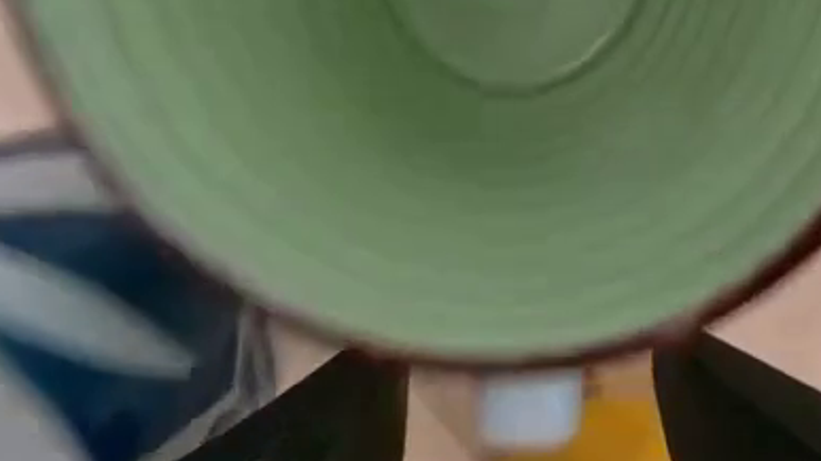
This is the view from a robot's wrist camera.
Measured at the fingertips, my distance to the blue-patterned white mug is 2.7 inches.
